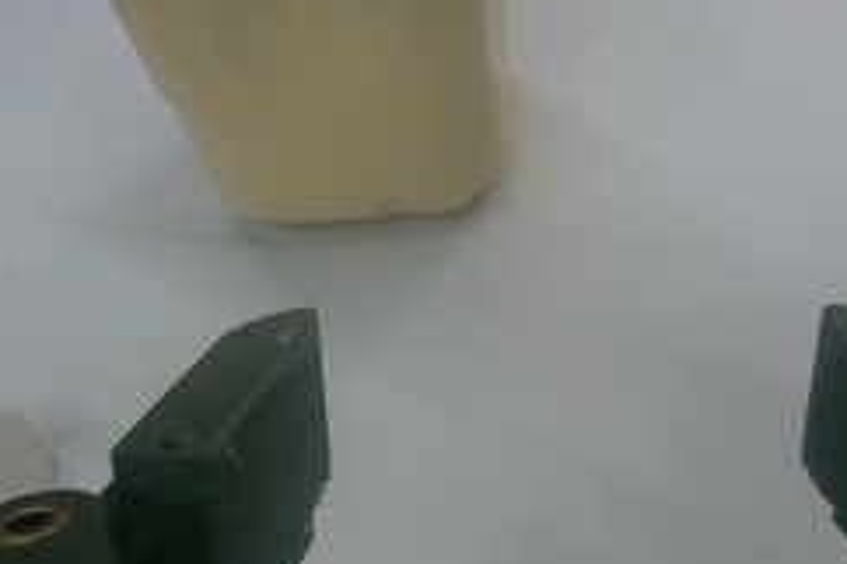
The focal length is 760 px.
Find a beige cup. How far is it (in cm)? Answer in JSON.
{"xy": [320, 47], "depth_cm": 16.2}
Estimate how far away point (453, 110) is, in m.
0.18
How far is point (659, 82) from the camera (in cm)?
24.0
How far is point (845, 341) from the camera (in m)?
0.09
